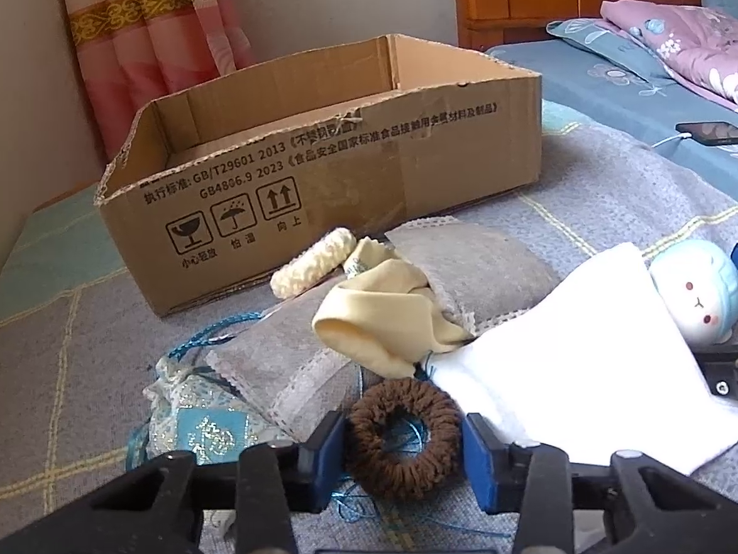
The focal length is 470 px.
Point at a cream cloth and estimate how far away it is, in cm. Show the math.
Position in the image: (384, 319)
Endpoints: (350, 277), (414, 365)
Apparent size = sqrt((414 - 350)**2 + (365 - 277)**2) = 109 px
Physical size ~ 4.1 cm
Distance from the camera = focal length * physical size / apparent size = 470 * 4.1 / 109 = 17.7 cm
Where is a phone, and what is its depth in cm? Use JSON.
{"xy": [709, 134], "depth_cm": 60.8}
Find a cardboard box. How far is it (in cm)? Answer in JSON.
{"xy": [234, 171], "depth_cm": 20.4}
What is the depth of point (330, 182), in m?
0.230
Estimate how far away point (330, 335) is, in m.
0.165
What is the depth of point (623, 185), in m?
0.289
